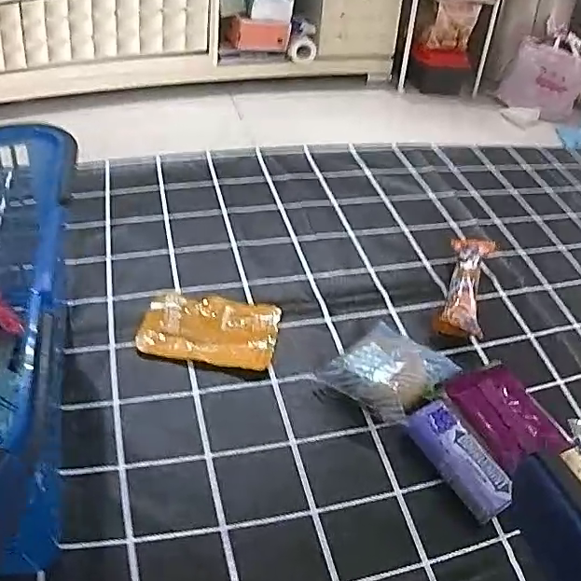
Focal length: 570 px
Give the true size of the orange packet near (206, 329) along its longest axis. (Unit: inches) approx. 3.6 inches
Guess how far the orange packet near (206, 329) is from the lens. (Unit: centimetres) approx. 37.9 centimetres
